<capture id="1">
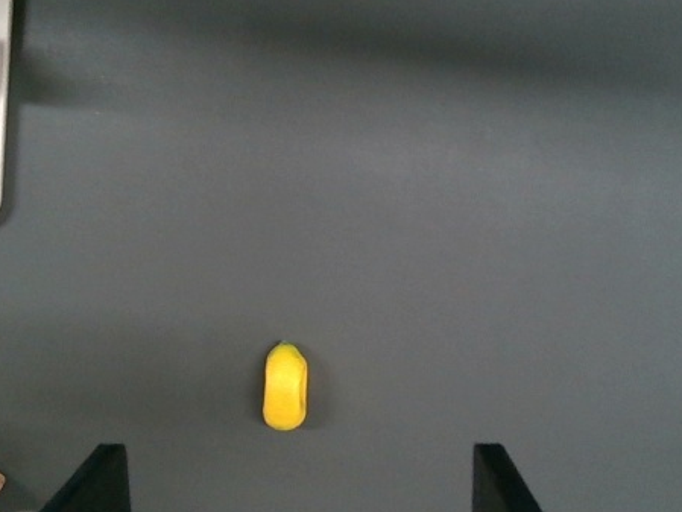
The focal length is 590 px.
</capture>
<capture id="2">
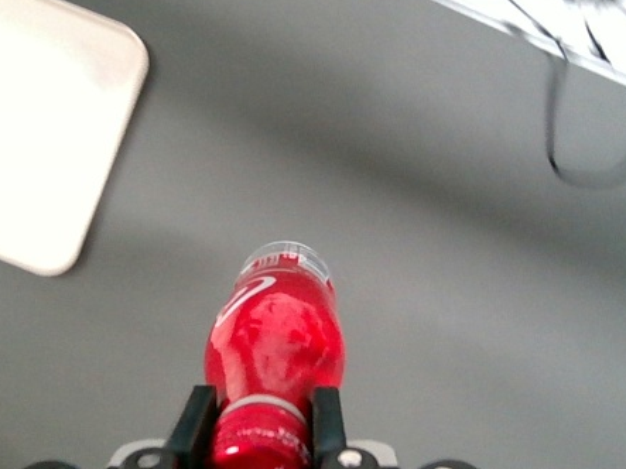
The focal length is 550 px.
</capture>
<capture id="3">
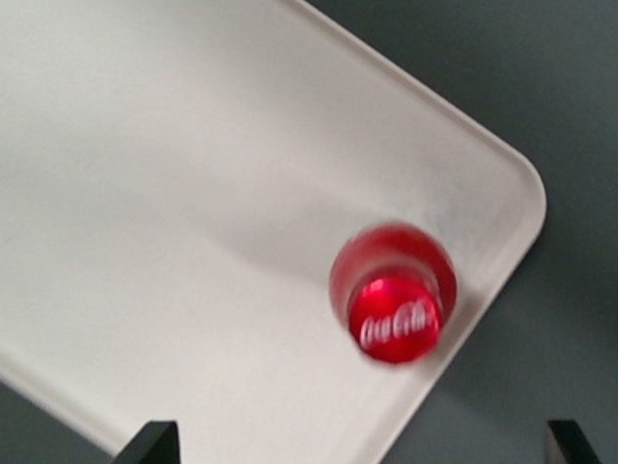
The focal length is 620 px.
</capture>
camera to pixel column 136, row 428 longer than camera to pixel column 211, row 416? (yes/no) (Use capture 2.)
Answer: yes
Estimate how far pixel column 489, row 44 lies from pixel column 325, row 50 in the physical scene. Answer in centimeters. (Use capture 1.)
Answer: About 16 cm.
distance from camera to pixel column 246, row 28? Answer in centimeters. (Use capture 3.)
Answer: It's 36 cm away.
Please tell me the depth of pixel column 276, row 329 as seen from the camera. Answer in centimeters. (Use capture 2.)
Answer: Close to 16 cm.
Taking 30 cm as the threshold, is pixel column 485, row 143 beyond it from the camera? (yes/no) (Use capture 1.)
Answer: yes
